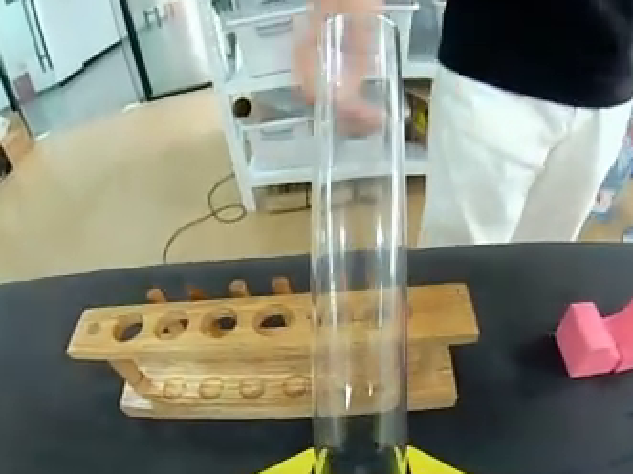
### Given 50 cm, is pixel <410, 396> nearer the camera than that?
Yep.

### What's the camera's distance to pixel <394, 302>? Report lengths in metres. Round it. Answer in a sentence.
In camera coordinates, pixel <394, 302> has a depth of 0.09 m.

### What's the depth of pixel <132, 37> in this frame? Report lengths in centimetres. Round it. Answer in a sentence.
From the lens, pixel <132, 37> is about 283 cm away.

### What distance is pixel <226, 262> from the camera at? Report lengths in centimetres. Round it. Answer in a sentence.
In this image, the depth of pixel <226, 262> is roughly 37 cm.

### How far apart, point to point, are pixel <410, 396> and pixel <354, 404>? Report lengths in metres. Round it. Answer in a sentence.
The direct distance between pixel <410, 396> and pixel <354, 404> works out to 0.17 m.

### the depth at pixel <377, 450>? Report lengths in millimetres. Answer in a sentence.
The estimated depth of pixel <377, 450> from the camera is 83 mm.

